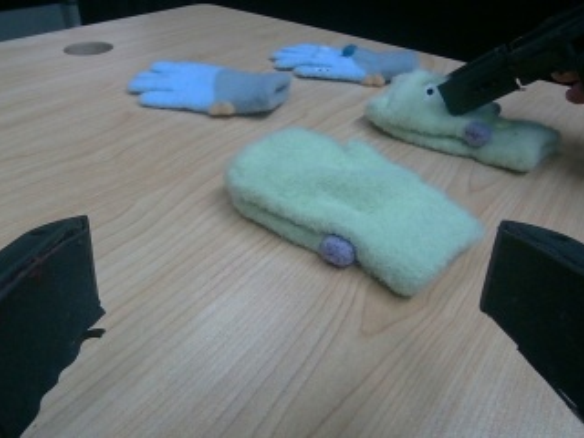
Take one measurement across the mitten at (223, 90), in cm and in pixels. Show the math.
Real size ≈ 12.5 cm
Opposite edges: (134, 80), (285, 98)
Apparent size = √((285 - 134)² + (98 - 80)²) = 152 px
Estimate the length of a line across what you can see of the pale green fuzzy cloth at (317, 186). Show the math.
Real size ≈ 10.9 cm
Opposite edges: (242, 149), (455, 255)
Apparent size = √((455 - 242)² + (255 - 149)²) = 238 px
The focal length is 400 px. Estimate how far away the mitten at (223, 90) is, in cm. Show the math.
Depth = focal length · real size / apparent size = 400 · 12.5 / 152 = 32.9 cm
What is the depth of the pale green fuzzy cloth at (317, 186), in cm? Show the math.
Depth = focal length · real size / apparent size = 400 · 10.9 / 238 = 18.3 cm
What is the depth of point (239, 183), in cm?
19.0
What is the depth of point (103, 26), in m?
0.484
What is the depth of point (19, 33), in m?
1.448
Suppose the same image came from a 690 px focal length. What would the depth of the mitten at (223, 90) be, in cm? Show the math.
Depth = focal length · real size / apparent size = 690 · 12.5 / 152 = 56.7 cm
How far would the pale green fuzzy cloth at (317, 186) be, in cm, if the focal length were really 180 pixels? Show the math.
Depth = focal length · real size / apparent size = 180 · 10.9 / 238 = 8.2 cm
